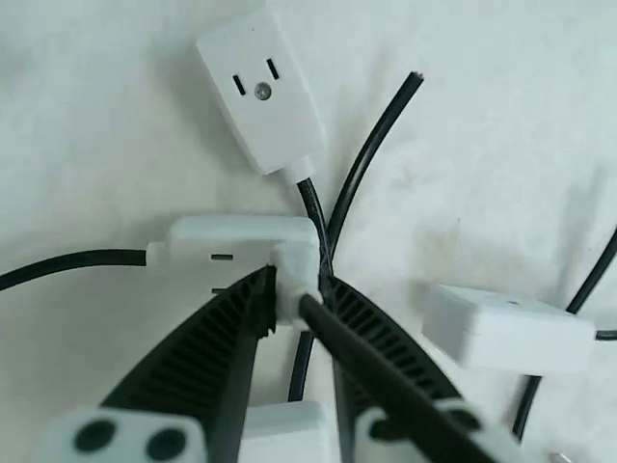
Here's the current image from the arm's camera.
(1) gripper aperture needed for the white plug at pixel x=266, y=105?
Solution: Around 32 millimetres.
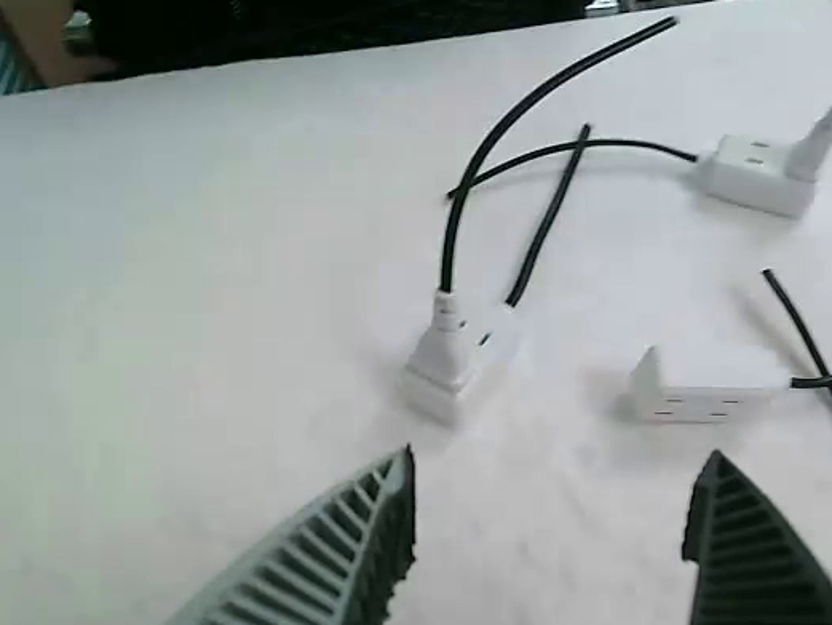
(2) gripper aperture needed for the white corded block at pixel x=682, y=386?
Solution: Around 33 millimetres.
